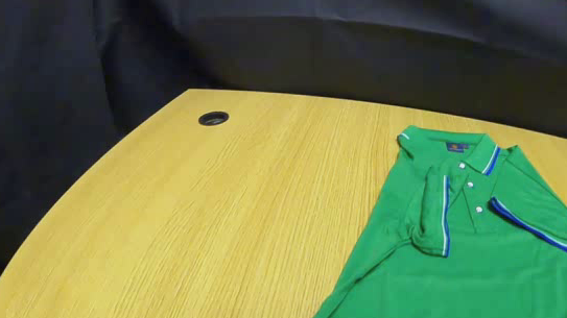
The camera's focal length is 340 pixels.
* **range to the green shirt at [489, 283] (m):** 0.25
* **the spot at pixel [491, 249] ↔ the spot at pixel [178, 205] distance (m):** 0.36
* **Euclidean distance the spot at pixel [314, 79] to the spot at pixel [228, 39] (m):** 0.20
